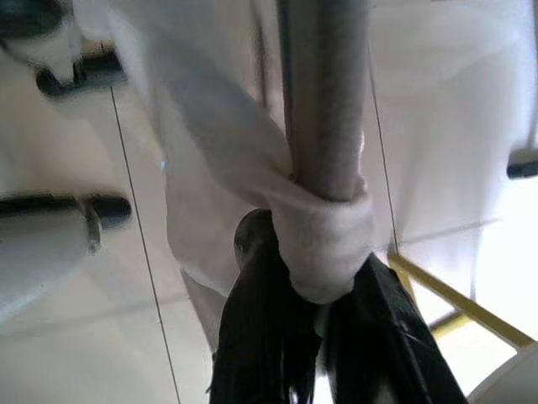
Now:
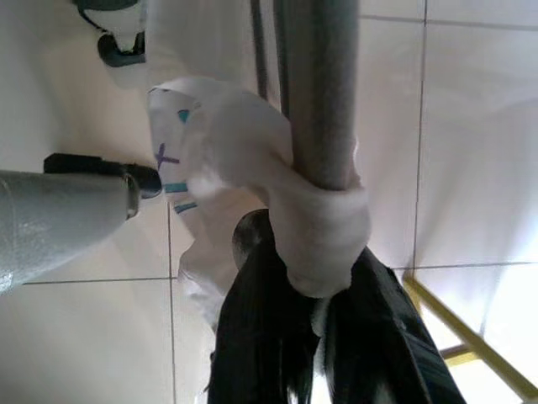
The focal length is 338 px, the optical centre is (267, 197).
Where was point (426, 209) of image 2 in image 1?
[397, 185]
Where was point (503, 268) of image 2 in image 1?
[480, 229]
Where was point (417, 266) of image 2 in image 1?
[399, 240]
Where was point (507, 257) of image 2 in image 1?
[482, 217]
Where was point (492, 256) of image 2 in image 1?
[468, 218]
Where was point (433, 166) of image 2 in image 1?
[395, 142]
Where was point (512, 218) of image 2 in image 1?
[480, 178]
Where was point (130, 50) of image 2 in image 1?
[70, 79]
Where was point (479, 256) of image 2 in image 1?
[456, 221]
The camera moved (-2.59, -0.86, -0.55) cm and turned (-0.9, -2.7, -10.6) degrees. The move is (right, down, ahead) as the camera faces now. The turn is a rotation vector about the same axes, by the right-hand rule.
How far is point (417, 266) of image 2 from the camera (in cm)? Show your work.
Match in image 1: (399, 240)
Lens distortion: small
Corrected for the turn = (399, 240) rotated by (0.9, 2.7, 10.6) degrees = (407, 261)
Shift in x = 407 − 417 = -10 px
Pixels from centre = 407 − 267 = 140 px
Depth = (focal length × move right − pixels from centre × move ahead) ÷ shift = (338 × (-2.59) − 140 × (-0.55)) ÷ (-10) = (-875.42 − (-77)) ÷ (-10) = -798.42 ÷ (-10) = 79.8 cm
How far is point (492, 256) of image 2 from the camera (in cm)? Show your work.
Match in image 1: (468, 218)
Lens distortion: small
Corrected for the turn = (468, 218) rotated by (0.9, 2.7, 10.6) degrees = (483, 252)
Shift in x = 483 − 492 = -9 px, too small to triangulate
Estimated depth ≈ 79.7 cm
